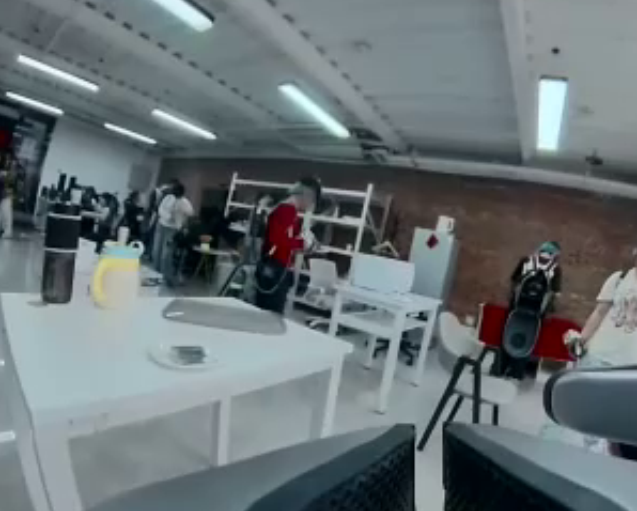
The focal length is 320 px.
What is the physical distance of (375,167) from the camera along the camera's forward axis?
16.619ft

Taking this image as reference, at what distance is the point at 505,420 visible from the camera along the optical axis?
2003mm

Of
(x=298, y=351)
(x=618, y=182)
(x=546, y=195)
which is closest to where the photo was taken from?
(x=298, y=351)

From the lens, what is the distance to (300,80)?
12.309 ft

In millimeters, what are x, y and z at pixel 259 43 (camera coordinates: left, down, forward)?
(717, -2159, 3165)

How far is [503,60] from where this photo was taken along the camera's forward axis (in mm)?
2167

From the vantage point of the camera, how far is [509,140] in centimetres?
345.4

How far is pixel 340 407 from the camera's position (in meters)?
2.132

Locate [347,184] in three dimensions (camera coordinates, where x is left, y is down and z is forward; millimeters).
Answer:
(-440, -1154, 5297)

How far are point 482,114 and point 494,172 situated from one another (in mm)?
904

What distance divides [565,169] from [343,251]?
10.716 feet

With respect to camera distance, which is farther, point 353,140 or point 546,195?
point 353,140

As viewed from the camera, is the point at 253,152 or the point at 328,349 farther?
the point at 253,152

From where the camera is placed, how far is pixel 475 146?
3.999m

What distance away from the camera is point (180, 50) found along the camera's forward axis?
144.06 inches

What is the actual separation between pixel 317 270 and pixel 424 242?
4.529 ft

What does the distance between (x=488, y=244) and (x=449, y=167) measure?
1.198 meters

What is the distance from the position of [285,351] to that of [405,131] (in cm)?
420.1

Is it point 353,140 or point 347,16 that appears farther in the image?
point 353,140

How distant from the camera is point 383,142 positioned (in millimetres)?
4571

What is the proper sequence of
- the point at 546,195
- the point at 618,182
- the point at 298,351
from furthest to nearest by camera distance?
the point at 546,195, the point at 618,182, the point at 298,351

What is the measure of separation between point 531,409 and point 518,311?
939 millimetres

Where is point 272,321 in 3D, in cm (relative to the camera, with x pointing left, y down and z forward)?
(15.5, 21.6, 109.5)
